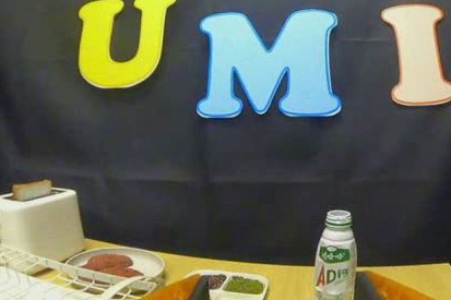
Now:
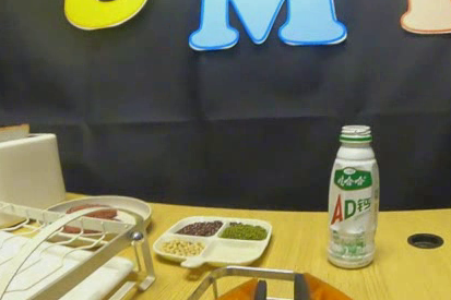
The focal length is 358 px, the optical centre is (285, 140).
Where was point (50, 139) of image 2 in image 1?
[71, 195]
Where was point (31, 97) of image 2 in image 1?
[48, 148]
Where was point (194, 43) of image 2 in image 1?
[202, 110]
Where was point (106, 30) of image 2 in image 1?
[120, 89]
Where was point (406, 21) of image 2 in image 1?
[397, 93]
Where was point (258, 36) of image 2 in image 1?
[260, 107]
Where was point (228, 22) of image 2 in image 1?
[233, 92]
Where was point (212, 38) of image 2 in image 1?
[218, 107]
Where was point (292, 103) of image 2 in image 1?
[289, 168]
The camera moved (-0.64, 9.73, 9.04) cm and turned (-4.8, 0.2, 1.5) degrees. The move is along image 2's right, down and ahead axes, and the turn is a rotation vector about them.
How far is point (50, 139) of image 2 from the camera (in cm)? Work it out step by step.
In image 1: (71, 195)
Lens distortion: too large to triangulate
Depth by eye ≈ 59.8 cm
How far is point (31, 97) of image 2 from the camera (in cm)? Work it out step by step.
In image 1: (48, 148)
Lens distortion: too large to triangulate
Depth by eye ≈ 77.8 cm
